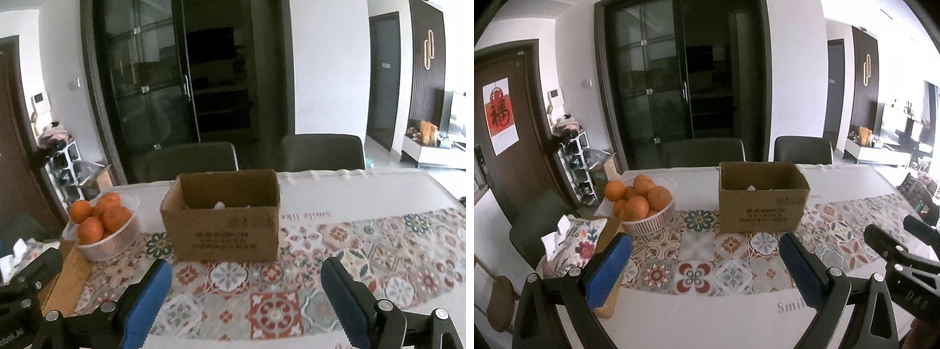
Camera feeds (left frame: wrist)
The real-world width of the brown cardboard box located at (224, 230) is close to 22.7 cm.
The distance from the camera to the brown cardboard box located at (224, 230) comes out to 42.2 cm.
